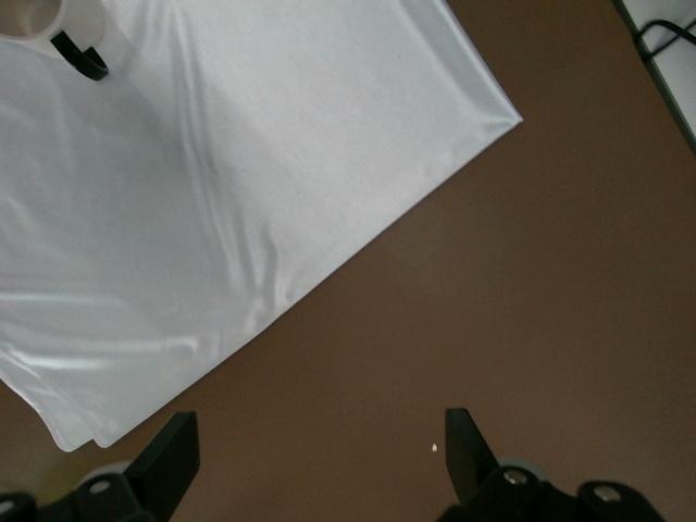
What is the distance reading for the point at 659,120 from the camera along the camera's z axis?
1.774 ft

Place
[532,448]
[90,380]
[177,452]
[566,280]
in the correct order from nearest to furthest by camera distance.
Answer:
[177,452]
[90,380]
[566,280]
[532,448]

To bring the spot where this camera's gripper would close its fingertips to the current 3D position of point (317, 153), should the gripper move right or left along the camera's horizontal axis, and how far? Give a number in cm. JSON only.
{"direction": "left", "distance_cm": 2.9}

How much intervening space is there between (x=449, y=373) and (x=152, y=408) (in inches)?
15.66

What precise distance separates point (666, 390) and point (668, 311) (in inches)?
5.02

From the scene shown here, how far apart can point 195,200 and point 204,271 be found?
86 millimetres

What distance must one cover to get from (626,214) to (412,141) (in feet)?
1.027

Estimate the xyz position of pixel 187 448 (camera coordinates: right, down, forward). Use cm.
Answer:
(-5.5, 6.3, 14.1)

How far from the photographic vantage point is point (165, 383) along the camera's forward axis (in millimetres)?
538

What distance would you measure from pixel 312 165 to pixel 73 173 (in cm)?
27.2

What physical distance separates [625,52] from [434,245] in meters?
0.335

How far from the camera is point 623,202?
0.559 m

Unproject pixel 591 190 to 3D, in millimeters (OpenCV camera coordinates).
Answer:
(316, -95, 550)

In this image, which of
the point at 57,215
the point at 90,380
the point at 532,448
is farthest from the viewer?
the point at 532,448

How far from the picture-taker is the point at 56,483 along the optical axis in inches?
21.77

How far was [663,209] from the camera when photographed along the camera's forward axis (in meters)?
0.567

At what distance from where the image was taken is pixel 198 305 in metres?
0.522

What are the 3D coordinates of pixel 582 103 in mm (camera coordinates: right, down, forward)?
(292, -200, 525)

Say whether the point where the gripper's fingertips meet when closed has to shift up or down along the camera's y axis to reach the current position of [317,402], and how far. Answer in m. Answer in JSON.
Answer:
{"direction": "down", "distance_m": 0.131}

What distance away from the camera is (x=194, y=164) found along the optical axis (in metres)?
0.487

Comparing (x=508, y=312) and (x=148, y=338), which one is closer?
(x=148, y=338)

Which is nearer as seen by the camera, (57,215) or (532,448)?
(57,215)

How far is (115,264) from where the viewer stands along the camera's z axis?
0.502 m

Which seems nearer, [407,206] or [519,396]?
[407,206]

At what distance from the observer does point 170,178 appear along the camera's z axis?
19.20 inches

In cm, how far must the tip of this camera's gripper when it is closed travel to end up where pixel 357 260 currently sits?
37.7

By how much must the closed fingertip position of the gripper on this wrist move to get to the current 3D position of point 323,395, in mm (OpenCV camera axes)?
(-26, 120, 405)
